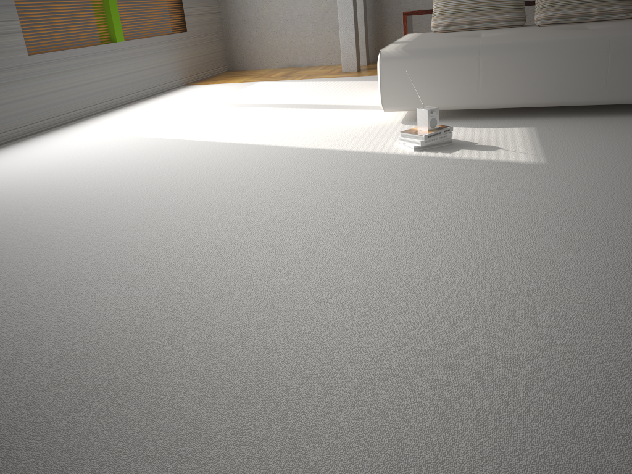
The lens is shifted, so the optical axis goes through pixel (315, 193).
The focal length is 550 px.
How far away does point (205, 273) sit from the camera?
1940 mm

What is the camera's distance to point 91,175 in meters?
3.34

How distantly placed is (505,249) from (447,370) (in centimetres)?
71

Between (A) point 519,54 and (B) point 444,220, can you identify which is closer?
(B) point 444,220

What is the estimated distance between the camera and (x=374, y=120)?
13.5 feet

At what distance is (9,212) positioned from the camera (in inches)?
110

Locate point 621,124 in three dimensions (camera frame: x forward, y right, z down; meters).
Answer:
(3.34, 1.87, -0.42)

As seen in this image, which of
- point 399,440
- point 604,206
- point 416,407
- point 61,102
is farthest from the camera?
point 61,102

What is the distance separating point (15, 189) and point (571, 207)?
298 cm

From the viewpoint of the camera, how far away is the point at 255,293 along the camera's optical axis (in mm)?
1773

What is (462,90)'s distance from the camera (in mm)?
3711

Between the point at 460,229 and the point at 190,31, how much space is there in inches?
243

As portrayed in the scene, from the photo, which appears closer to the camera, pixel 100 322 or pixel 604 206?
pixel 100 322

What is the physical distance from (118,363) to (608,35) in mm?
3376

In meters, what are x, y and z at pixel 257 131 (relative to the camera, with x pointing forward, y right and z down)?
(4.10, -0.44, -0.46)

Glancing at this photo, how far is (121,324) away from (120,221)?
952 millimetres

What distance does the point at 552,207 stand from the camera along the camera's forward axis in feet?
7.30

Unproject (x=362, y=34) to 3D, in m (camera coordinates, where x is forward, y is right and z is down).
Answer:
(7.34, 0.63, -2.14)

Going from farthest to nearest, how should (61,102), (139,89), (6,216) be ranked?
(139,89) → (61,102) → (6,216)

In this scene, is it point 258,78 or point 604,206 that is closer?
point 604,206

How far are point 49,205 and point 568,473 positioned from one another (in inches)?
104

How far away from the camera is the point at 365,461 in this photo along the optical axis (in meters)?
1.09

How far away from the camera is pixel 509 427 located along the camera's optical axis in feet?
3.74
